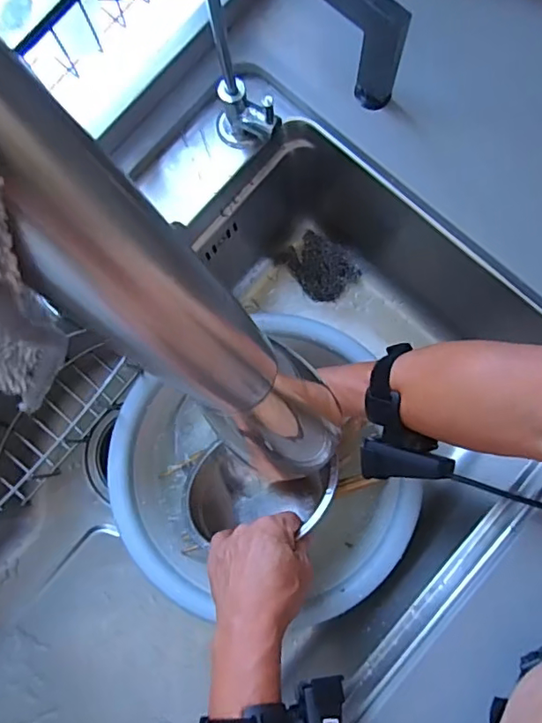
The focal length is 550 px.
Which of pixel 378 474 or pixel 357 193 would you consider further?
pixel 357 193

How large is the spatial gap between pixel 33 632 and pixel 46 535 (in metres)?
0.119

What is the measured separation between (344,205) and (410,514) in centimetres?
36.7

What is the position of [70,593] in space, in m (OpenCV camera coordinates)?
(-0.241, 0.285, 0.681)

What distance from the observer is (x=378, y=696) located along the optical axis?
441 millimetres

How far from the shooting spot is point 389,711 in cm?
43.5

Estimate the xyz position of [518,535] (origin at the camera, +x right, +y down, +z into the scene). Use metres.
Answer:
(0.214, 0.150, 0.451)

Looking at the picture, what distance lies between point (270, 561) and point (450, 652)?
175 millimetres

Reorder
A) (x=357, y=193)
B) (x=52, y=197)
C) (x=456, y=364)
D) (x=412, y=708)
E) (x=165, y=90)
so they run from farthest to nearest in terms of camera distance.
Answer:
(x=357, y=193) → (x=165, y=90) → (x=412, y=708) → (x=456, y=364) → (x=52, y=197)

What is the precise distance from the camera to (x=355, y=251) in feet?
2.232

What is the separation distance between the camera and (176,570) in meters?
0.567

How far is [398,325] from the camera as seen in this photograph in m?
0.678

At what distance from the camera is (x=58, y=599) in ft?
2.241

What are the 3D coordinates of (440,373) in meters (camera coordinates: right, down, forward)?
(0.122, 0.009, 0.382)

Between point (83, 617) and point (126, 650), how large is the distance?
6.6cm

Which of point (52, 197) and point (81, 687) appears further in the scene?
point (81, 687)

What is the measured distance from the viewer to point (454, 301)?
65.1 centimetres

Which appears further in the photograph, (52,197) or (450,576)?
(450,576)

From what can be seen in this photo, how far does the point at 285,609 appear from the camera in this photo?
42.4 cm

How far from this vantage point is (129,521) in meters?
0.565

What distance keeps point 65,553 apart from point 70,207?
67.3cm

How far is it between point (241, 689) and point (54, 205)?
379mm

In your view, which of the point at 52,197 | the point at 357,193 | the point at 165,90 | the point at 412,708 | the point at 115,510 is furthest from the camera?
the point at 357,193
